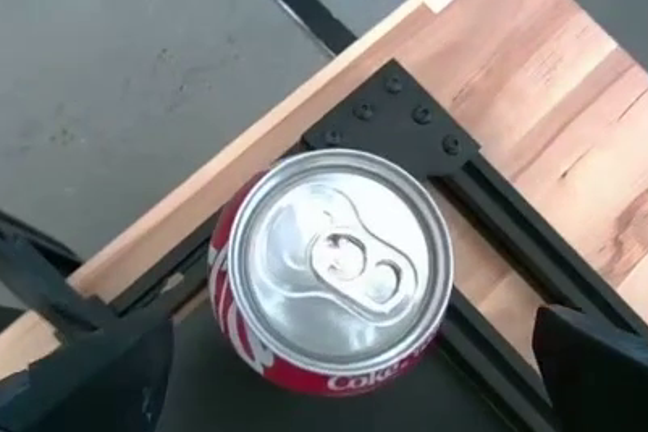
**How far ahead of the fingertips, along the approach axis, is the lone red cola can @ <335, 288> (mm)?**
13 mm

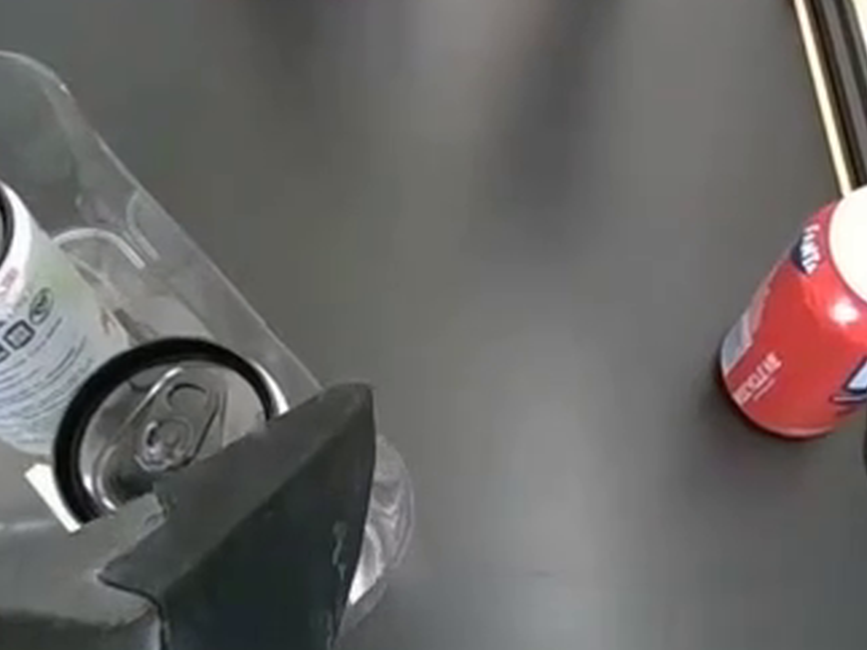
**How far ahead of the fingertips, along the approach axis, is the red can @ <844, 312>?
a. 183 mm b. 90 mm**
a

